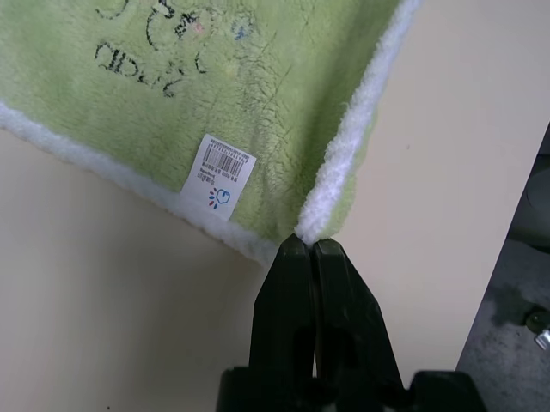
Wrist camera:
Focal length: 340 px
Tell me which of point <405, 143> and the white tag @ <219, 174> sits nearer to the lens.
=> Should be the white tag @ <219, 174>.
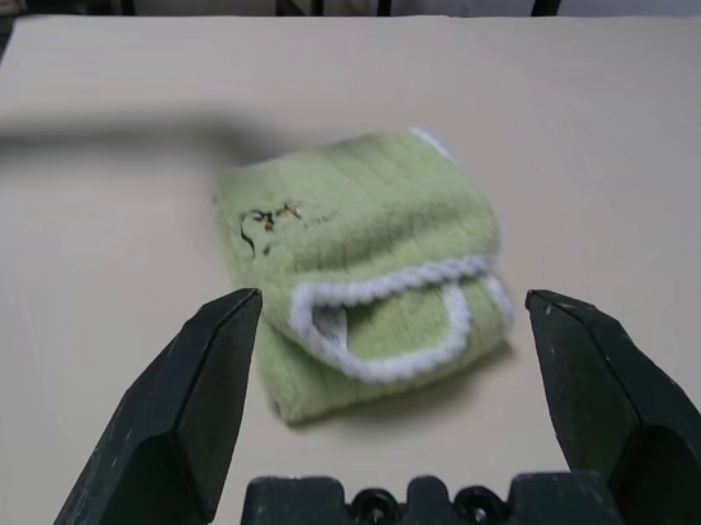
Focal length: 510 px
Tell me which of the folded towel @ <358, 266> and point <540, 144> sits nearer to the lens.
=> Should be the folded towel @ <358, 266>.
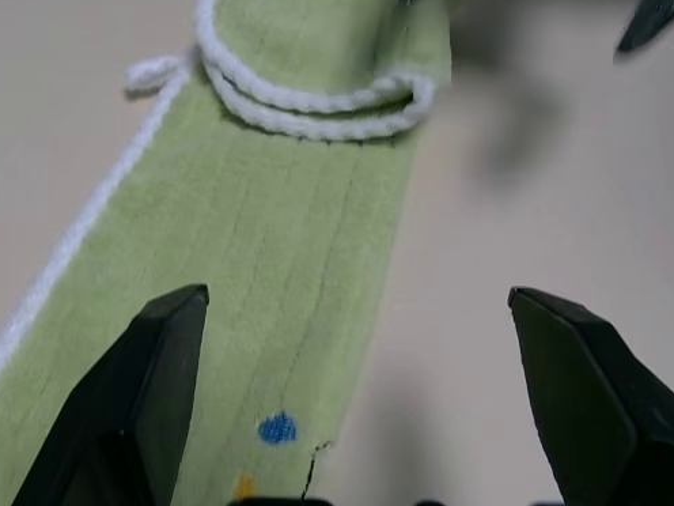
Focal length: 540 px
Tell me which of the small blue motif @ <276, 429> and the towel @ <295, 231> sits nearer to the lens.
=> Should be the small blue motif.
